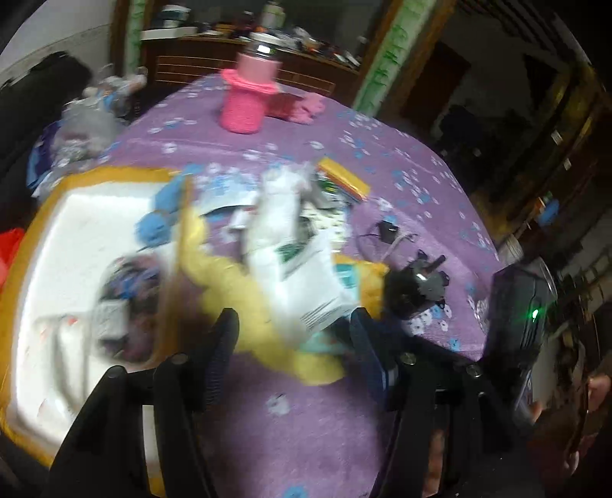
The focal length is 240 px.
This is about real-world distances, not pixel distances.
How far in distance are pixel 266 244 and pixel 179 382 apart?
161mm

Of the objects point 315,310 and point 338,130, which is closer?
point 315,310

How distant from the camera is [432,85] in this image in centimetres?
218.0

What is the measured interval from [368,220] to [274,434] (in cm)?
30.1

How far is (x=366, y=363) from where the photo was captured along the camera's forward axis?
0.085 metres

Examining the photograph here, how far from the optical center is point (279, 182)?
24.7 centimetres

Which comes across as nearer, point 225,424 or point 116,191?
point 225,424

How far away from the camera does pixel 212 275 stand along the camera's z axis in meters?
0.192

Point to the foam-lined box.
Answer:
(76,230)

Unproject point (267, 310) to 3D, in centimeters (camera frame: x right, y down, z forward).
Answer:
(-2.3, 5.0, 19.2)

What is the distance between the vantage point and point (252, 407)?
0.161m

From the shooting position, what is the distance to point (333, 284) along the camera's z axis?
180 millimetres

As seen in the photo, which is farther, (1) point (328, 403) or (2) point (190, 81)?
(2) point (190, 81)

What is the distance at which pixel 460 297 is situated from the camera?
1.040ft

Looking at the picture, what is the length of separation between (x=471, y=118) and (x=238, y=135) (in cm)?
307.0

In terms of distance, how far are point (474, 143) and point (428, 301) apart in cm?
299.2

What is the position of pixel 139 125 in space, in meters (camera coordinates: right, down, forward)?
(-0.280, -0.227, 0.311)

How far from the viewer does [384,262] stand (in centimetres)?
29.6
